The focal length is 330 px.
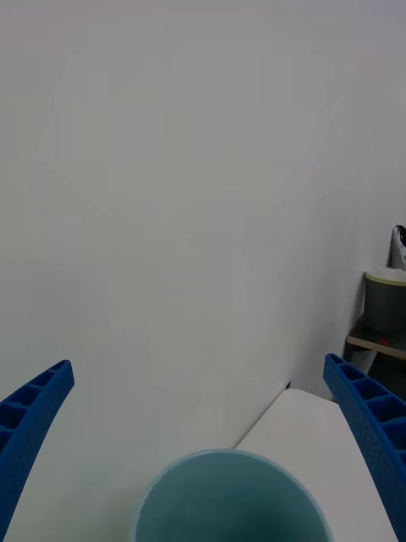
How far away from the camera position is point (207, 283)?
1.566ft

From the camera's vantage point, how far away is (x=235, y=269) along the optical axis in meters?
0.534

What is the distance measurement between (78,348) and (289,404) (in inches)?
23.15

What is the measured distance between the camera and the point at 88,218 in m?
0.306

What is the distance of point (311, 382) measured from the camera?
1.026 meters

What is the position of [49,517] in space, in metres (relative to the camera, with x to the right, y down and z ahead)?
(-0.152, 0.245, 0.329)

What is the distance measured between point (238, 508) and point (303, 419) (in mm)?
404

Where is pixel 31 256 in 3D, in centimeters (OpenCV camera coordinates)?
(-13.8, -1.4, 26.9)

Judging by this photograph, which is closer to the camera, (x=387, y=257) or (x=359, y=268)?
(x=359, y=268)

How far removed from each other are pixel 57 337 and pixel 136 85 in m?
0.252

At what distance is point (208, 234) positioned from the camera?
0.459m

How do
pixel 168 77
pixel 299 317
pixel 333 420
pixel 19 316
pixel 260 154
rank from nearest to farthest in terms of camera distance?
pixel 19 316 → pixel 168 77 → pixel 260 154 → pixel 333 420 → pixel 299 317

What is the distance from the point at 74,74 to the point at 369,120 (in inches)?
40.53

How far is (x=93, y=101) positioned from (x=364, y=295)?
1462 mm

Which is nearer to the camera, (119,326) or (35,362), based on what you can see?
(35,362)

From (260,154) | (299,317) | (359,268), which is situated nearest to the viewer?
(260,154)

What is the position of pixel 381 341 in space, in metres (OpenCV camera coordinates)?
(0.719, 0.276, 1.325)

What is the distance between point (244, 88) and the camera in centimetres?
47.0

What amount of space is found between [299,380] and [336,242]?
0.410 meters

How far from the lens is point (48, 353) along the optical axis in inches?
11.70

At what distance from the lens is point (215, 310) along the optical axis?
507 millimetres

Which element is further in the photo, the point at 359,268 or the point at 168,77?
the point at 359,268

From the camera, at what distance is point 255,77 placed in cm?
48.6
